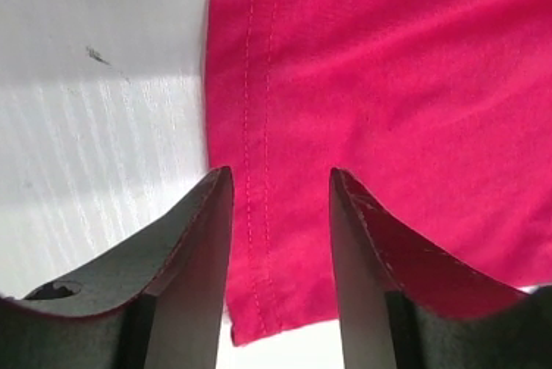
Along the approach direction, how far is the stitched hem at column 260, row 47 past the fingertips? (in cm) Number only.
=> 3.9
